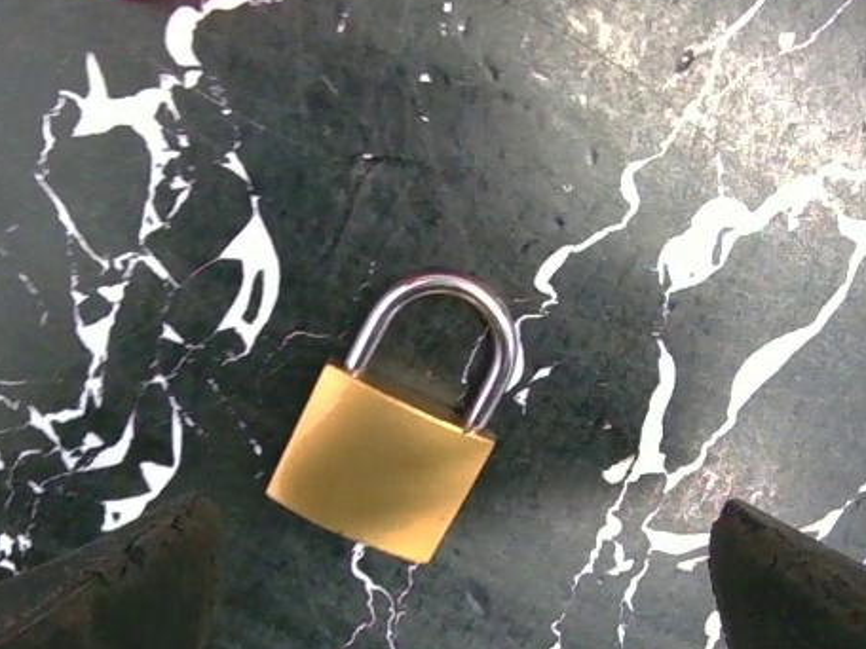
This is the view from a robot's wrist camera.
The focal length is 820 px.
The camera is separated from the brass padlock by 16.2 cm.
The lateral offset of the brass padlock from the gripper fingertips is 1.6 cm to the left.
